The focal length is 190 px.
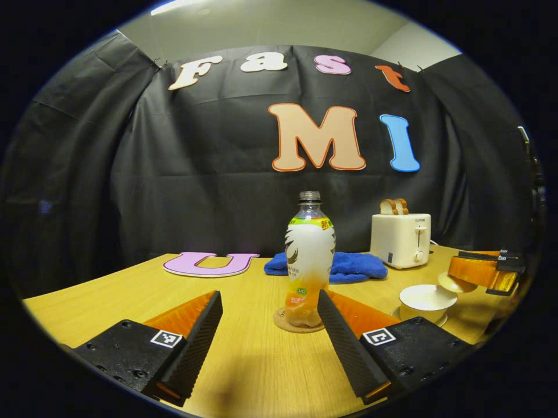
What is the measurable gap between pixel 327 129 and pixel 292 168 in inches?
9.29

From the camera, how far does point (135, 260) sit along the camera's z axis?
2.081 feet

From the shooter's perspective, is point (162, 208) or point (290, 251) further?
point (162, 208)

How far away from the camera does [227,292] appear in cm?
36.9

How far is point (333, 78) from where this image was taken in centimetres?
66.8

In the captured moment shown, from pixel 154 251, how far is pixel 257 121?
794 millimetres

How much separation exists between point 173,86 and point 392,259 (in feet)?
4.43

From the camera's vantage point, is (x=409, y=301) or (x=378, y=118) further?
(x=378, y=118)

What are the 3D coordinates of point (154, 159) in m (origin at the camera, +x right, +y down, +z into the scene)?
(-0.572, -0.264, 0.699)

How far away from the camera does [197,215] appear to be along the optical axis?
72.3cm

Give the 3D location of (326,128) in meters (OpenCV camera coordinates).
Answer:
(0.190, -0.366, 0.661)

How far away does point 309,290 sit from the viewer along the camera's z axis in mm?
229

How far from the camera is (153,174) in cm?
70.0

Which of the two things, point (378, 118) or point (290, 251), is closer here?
point (290, 251)

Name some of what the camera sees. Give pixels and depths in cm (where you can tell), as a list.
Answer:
- white lid (453, 283)
- pink letter (210, 263): 58.9 cm
- white teacup (425, 297)
- round cork coaster (282, 323): 24.1 cm
- water bottle (309, 255)

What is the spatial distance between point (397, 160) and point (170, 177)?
3.263 feet

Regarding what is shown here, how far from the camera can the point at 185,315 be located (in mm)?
93

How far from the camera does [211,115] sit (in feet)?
2.28
